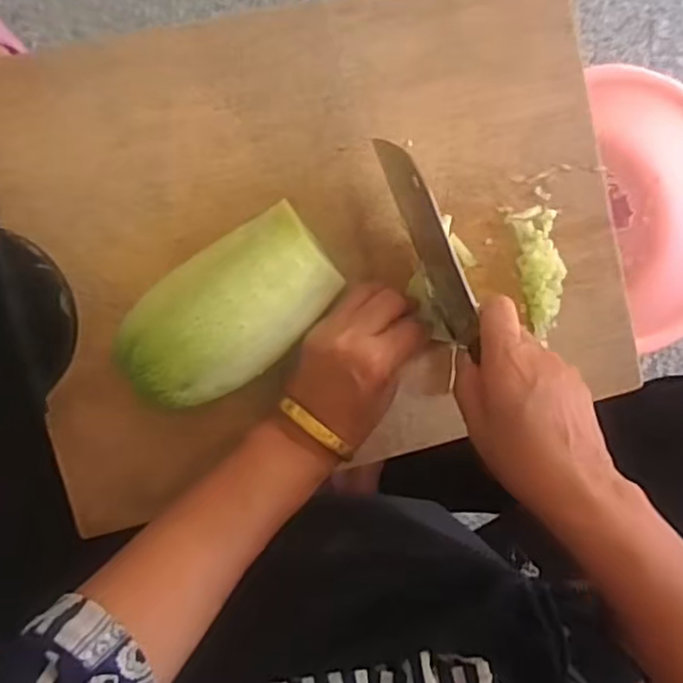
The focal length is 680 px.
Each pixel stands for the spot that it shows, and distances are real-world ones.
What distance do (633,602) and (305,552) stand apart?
17.4 cm

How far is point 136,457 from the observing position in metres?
0.445

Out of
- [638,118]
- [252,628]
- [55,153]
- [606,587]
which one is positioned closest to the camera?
[606,587]

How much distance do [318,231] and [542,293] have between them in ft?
0.508

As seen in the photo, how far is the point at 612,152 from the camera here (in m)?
0.860

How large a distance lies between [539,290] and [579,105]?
12.9 cm

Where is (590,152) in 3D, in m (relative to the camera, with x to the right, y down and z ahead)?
(0.169, -0.127, 0.458)

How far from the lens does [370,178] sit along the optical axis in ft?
1.450

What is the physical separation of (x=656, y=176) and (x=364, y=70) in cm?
54.8

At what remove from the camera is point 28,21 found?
79.5 centimetres

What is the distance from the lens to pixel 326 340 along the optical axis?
0.386 m

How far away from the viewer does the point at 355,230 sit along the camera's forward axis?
0.448 meters

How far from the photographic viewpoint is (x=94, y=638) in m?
0.313

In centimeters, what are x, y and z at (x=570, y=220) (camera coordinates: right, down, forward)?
(15.8, -8.4, 46.7)

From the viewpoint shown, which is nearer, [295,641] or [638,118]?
[295,641]

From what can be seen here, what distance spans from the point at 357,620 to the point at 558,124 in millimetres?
344

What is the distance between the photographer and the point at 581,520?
0.329 m

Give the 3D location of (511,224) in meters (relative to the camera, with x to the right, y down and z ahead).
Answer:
(0.114, -0.078, 0.454)

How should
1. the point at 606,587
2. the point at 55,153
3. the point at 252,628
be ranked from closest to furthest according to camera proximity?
the point at 606,587
the point at 252,628
the point at 55,153

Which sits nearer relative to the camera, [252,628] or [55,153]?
[252,628]

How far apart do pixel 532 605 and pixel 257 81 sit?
356 millimetres

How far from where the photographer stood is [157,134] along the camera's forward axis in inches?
16.85

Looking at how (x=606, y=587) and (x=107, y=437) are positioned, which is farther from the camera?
(x=107, y=437)
